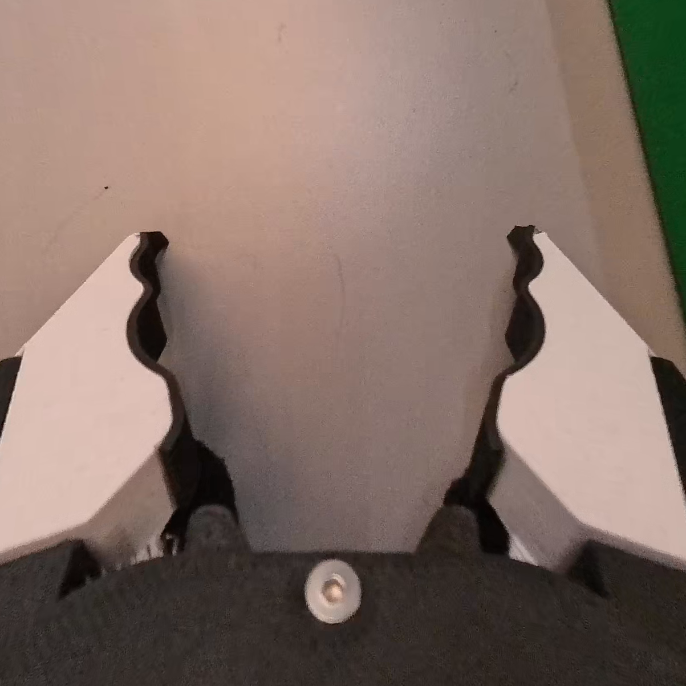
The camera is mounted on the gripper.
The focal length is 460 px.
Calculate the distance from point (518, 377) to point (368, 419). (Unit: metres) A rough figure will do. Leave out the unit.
0.06
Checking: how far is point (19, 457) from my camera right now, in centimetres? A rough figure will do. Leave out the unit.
7
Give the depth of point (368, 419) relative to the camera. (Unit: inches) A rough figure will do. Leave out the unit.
5
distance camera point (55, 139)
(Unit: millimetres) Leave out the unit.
141
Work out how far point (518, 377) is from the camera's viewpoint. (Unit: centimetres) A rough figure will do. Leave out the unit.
8
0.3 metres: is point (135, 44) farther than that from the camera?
no
